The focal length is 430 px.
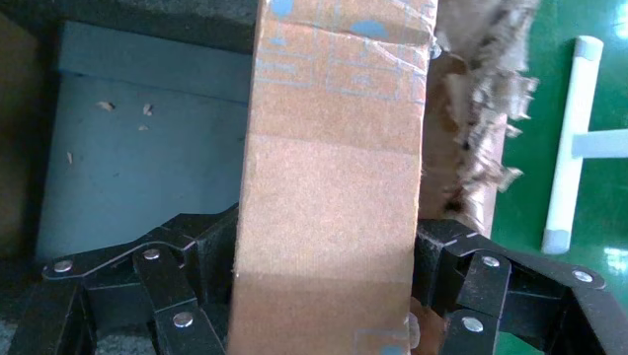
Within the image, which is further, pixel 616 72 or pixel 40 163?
pixel 616 72

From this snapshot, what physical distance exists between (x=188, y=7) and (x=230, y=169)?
14.7cm

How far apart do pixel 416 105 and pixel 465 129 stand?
43mm

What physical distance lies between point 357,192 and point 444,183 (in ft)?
0.185

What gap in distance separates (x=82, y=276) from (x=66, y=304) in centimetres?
1.1

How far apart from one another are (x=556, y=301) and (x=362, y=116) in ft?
0.219

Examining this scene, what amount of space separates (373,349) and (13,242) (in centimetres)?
37.6

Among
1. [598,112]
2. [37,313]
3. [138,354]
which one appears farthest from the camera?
[598,112]

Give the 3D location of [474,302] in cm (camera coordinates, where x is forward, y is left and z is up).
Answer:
(9.6, -3.5, -2.7)

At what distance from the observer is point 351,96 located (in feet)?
0.404

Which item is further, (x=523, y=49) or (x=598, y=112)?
(x=598, y=112)

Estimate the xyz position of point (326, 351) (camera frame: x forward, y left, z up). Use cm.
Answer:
(12.3, -0.3, -5.0)

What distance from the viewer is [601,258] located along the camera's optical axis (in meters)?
1.146

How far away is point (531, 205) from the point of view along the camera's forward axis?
1.163m

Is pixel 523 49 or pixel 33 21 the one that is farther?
pixel 33 21

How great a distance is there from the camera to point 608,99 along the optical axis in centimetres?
116.9

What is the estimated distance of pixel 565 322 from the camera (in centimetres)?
10.3

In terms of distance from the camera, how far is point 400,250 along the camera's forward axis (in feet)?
0.412

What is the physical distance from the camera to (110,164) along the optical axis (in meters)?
0.370

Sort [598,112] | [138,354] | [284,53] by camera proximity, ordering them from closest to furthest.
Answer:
[284,53] → [138,354] → [598,112]

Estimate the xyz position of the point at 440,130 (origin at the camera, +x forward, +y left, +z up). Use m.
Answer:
(0.170, -0.049, 0.018)

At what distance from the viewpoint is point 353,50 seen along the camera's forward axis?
0.123 metres

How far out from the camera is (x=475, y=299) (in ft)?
0.318
